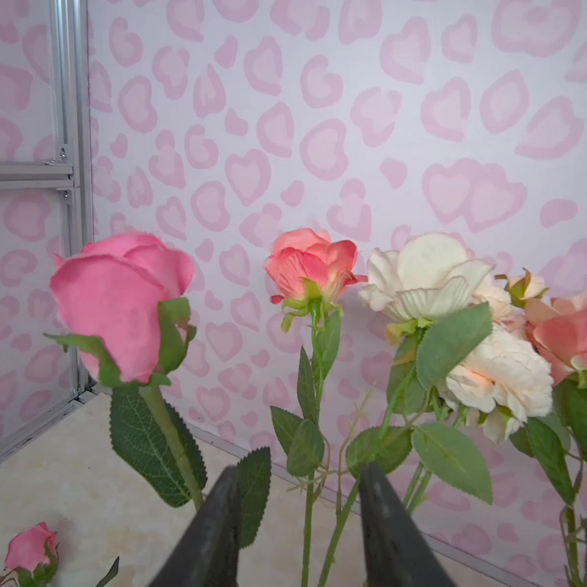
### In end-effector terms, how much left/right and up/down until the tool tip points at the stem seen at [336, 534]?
2.6 centimeters to the right / 13.7 centimeters down

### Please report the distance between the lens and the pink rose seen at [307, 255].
25.9 centimeters

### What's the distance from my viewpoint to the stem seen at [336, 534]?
21.2 centimeters

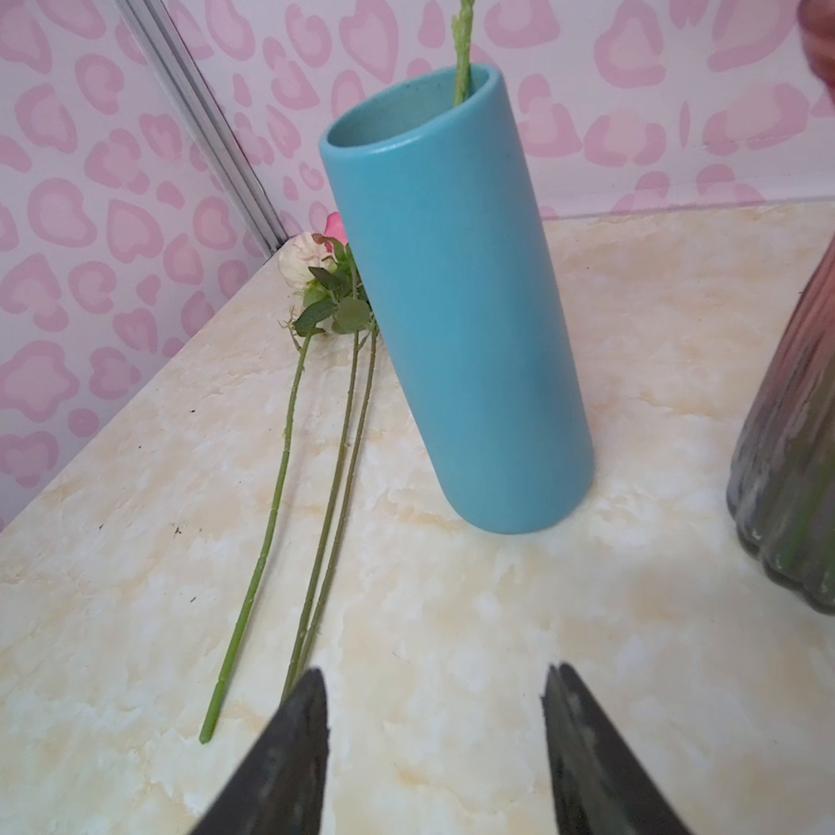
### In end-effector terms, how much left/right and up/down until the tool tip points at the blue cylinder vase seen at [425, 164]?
0.0 centimeters to the left / 8.5 centimeters up

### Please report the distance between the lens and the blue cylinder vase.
15.9 centimeters

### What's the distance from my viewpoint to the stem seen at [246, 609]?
32.5 centimeters

